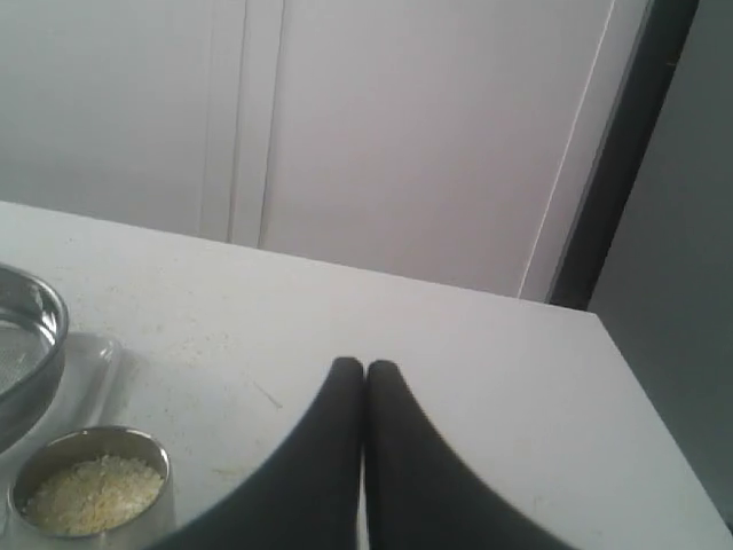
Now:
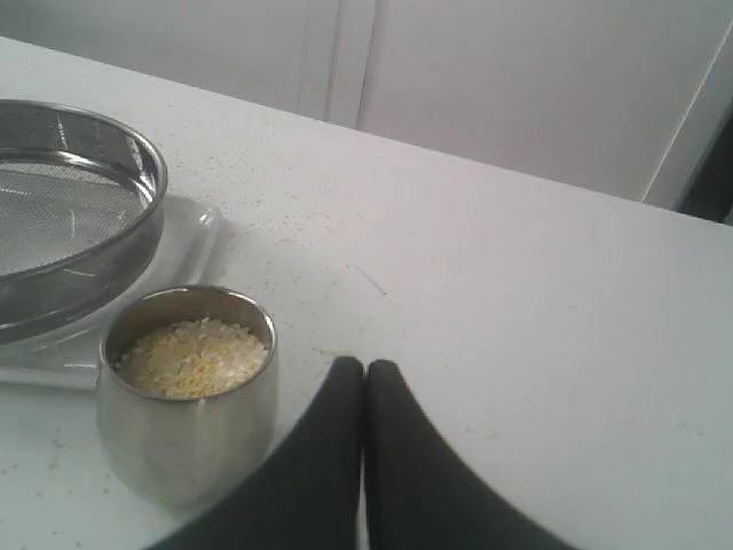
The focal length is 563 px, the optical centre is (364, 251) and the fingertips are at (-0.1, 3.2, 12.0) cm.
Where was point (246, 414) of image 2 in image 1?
[144, 541]
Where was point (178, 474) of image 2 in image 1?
out of view
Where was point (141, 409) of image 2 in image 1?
[48, 548]
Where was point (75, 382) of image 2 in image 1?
out of view
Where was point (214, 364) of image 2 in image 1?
[114, 498]
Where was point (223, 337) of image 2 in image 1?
[123, 472]
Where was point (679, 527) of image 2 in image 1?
out of view
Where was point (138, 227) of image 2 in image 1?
[40, 372]
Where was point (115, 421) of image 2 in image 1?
out of view
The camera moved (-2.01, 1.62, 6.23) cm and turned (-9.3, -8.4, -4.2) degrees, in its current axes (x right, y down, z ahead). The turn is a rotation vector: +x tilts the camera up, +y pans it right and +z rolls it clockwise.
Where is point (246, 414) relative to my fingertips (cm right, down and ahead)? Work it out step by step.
Same point in image 1: (144, 541)
Lens distortion: small, but there's too little parallax to triangulate reliably
Depth by eye: about 22.2 cm
Right of the camera = (x - centre x) * depth / focal length = (246 - 364) * 22.2 / 563 = -4.7 cm
Down from the camera = (y - centre y) * depth / focal length = (414 - 251) * 22.2 / 563 = 6.4 cm
Offset = (right, down, depth) - fingertips = (-4.7, 6.4, 22.2) - (-0.1, 3.2, 12.0) = (-4.6, 3.2, 10.2) cm
Between the fingers? no
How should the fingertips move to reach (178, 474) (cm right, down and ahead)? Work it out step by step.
Same point in image 1: out of view, so can't triangulate
Depth by eye: about 22.1 cm
Right of the camera = (x - centre x) * depth / focal length = (178 - 364) * 22.1 / 563 = -7.3 cm
Down from the camera = (y - centre y) * depth / focal length = (474 - 251) * 22.1 / 563 = 8.8 cm
Offset = (right, down, depth) - fingertips = (-7.3, 8.8, 22.1) - (-0.1, 3.2, 12.0) = (-7.2, 5.6, 10.1) cm
Between the fingers? no
